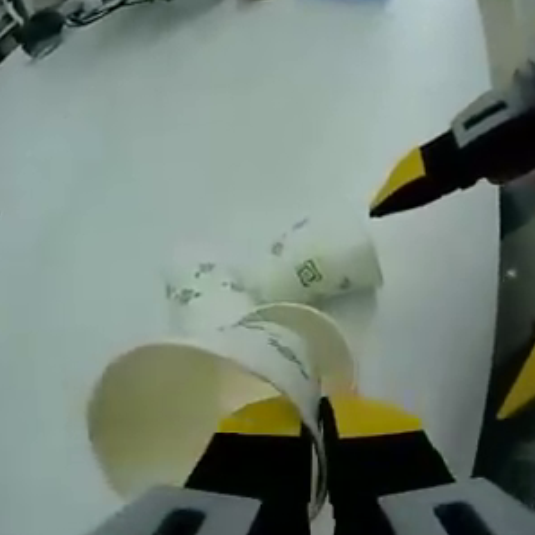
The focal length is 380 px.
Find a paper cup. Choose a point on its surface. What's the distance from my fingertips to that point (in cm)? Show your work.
Where the fingertips would meet: at (305, 362), depth: about 12.4 cm
Paper cup: at (325, 257), depth: about 25.9 cm
Forward = object depth - fingertip depth = 25.9 - 12.4 = 13.5 cm
Right of the fingertips: about 1.1 cm
Down from the fingertips: about -2.2 cm
Total distance = sqrt(forward^2 + right^2 + down^2) = sqrt(13.5^2 + 1.1^2 + (-2.2)^2) = 13.7 cm
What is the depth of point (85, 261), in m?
0.338
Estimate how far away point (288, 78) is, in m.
0.485
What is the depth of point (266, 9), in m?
0.634
